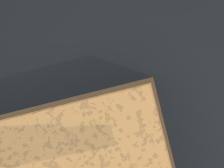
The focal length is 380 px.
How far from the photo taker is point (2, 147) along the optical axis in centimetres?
21.1

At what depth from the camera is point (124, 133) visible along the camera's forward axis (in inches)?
7.93

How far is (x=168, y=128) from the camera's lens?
25.5cm

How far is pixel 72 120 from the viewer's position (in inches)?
8.06

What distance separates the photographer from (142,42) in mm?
253

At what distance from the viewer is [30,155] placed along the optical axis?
209 mm

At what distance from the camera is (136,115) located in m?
0.20
